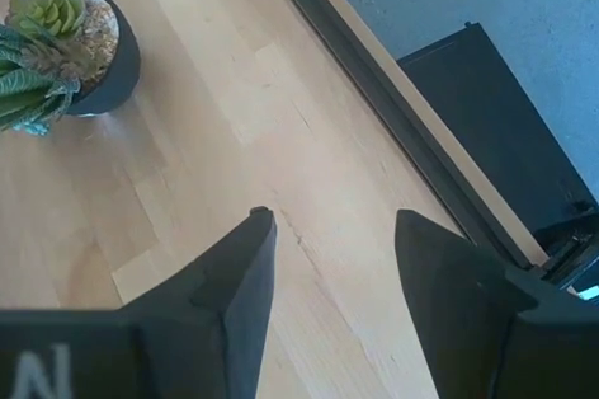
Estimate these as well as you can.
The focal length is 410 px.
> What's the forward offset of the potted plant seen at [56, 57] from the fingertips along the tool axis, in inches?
Approx. 7.3 inches
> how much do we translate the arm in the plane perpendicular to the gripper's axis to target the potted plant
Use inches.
6.6 inches to the left, then 1.2 inches up
